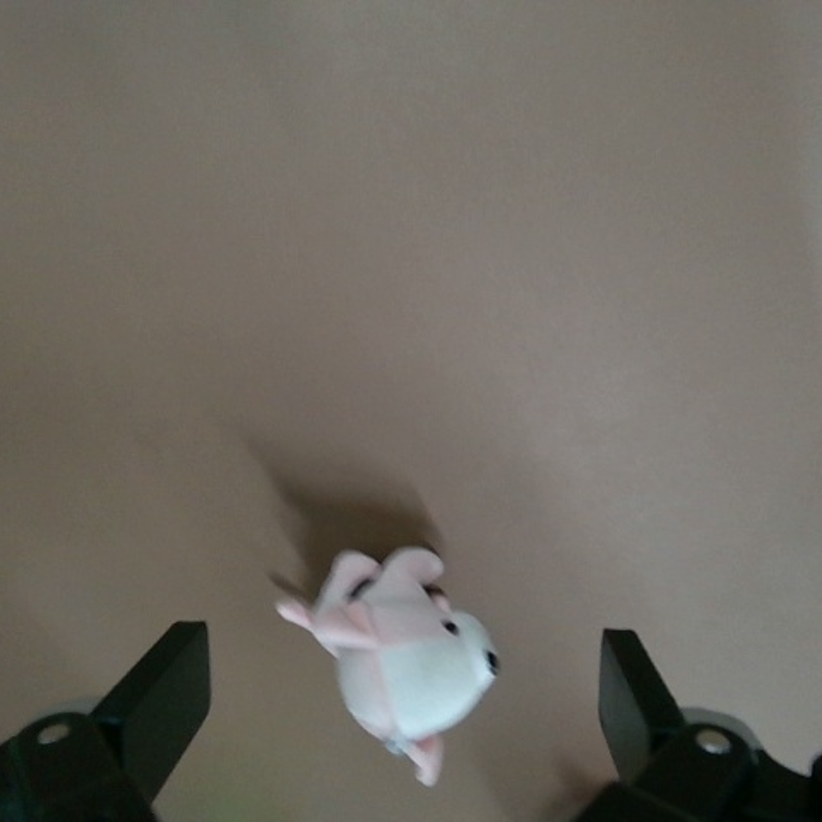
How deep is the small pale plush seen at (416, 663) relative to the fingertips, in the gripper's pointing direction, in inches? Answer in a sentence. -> For the fingertips to be even with the small pale plush seen at (416, 663), the arm must advance 11.0 in.
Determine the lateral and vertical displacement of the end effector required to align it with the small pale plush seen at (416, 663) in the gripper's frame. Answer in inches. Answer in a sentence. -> Aligning the claw with the small pale plush seen at (416, 663) in the tool frame takes 0.4 in left and 5.2 in down.
